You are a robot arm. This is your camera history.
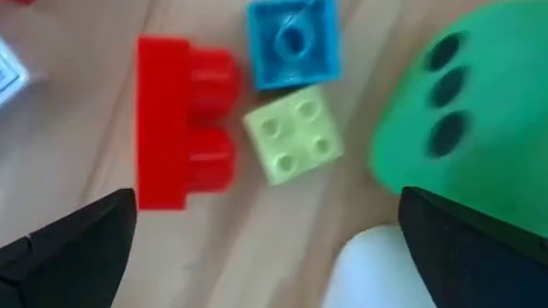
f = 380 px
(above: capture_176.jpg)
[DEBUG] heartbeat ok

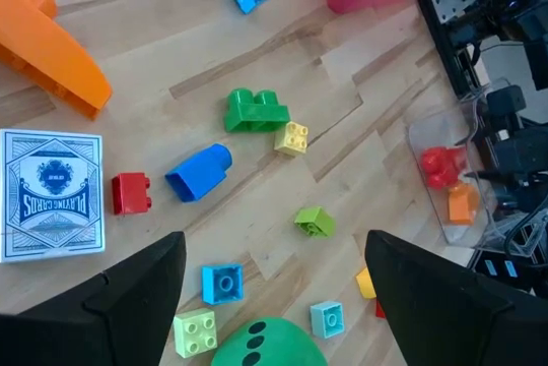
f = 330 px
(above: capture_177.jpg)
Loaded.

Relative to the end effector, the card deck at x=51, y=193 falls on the left.
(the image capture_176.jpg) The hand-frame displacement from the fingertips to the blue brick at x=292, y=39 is 1.1 cm right, 4.0 cm up and 5.0 cm forward.
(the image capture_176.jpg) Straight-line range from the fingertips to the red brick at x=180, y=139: 4.4 cm.
